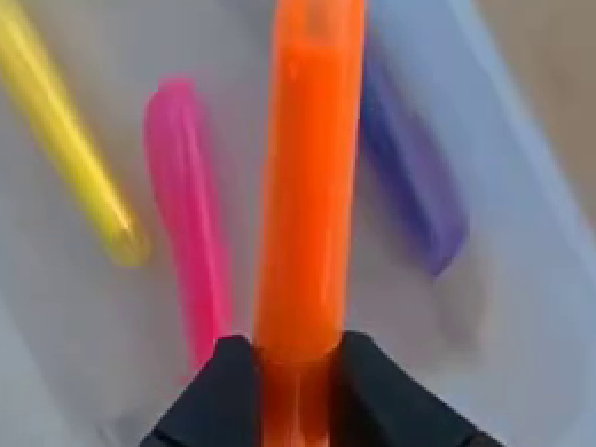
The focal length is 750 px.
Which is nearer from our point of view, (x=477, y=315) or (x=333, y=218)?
(x=333, y=218)

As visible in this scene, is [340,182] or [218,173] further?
[218,173]

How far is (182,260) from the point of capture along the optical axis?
0.169 meters

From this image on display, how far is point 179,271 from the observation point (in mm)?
171

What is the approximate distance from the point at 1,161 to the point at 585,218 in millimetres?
137

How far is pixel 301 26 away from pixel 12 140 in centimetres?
11.0

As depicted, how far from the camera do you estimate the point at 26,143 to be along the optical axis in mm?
177

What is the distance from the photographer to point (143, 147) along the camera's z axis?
175 millimetres

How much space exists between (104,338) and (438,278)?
0.081 m

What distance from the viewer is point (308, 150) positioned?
0.309 feet

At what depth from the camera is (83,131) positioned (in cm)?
16.9

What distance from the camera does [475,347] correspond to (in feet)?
0.568

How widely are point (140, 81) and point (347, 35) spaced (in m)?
0.092

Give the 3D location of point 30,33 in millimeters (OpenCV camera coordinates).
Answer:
(-63, -45, 170)

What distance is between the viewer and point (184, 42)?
0.172 metres

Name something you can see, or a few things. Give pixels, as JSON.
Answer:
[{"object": "clear bin", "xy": [558, 397]}]

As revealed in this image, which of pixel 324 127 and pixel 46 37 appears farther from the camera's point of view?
pixel 46 37

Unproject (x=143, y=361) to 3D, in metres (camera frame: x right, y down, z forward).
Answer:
(-0.038, 0.034, 0.179)
